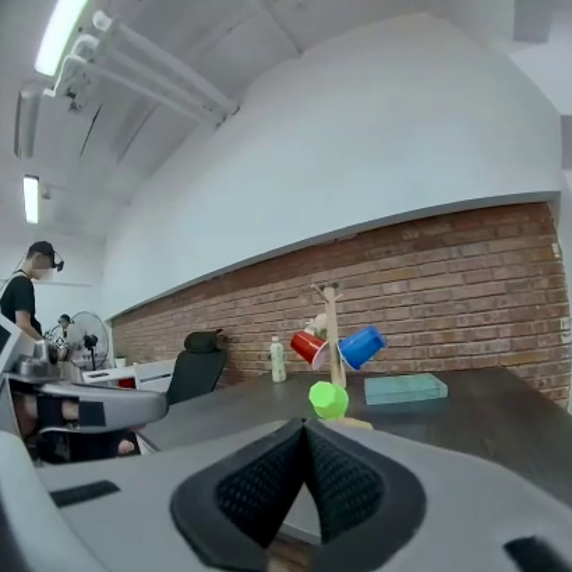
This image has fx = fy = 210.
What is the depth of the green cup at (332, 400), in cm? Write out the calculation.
True size ≈ 6.9 cm
Edges: (310, 400), (348, 400)
Apparent size = 348 − 310 = 38 px
Distance = focal length × true size / apparent size = 210 × 6.9 / 38 = 38.1 cm
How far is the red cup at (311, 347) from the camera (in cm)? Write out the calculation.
True size ≈ 8.5 cm
Edges: (296, 332), (323, 359)
Apparent size = √((323 − 296)² + (359 − 332)²) = 38 px
Distance = focal length × true size / apparent size = 210 × 8.5 / 38 = 47.0 cm
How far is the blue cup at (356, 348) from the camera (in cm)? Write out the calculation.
True size ≈ 8.5 cm
Edges: (345, 359), (377, 330)
Apparent size = √((377 − 345)² + (359 − 330)²) = 43 px
Distance = focal length × true size / apparent size = 210 × 8.5 / 43 = 41.5 cm
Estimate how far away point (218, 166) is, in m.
1.342
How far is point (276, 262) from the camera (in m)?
1.228
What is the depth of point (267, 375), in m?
1.129
